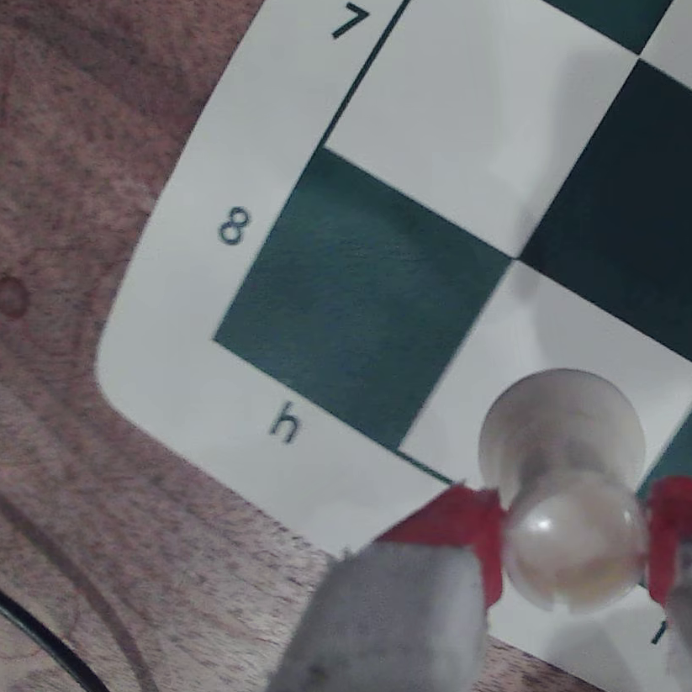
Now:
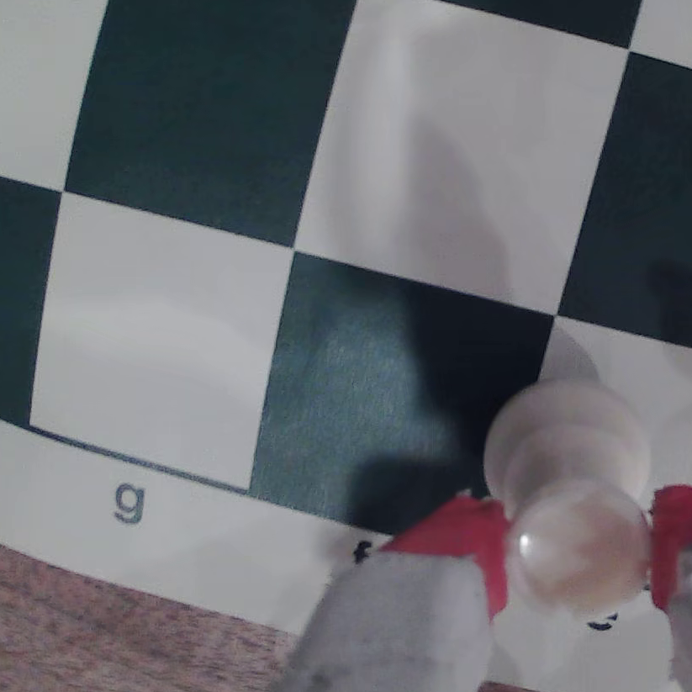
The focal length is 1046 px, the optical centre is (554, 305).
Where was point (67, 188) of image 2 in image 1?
[521, 257]
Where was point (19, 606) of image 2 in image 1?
[302, 603]
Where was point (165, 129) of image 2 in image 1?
[632, 236]
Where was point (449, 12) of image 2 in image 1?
out of view
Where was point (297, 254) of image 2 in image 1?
out of view
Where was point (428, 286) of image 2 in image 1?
out of view
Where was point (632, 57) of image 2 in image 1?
out of view
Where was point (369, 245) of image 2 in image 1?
out of view
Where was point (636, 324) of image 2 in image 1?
out of view
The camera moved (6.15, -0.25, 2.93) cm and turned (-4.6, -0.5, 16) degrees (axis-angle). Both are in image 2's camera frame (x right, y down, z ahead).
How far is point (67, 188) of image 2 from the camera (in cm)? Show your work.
In image 1: (521, 257)
Lens distortion: too large to triangulate
Depth ≈ 13.3 cm
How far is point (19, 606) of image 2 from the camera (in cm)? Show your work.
In image 1: (302, 603)
Lens distortion: too large to triangulate
Depth ≈ 14.5 cm
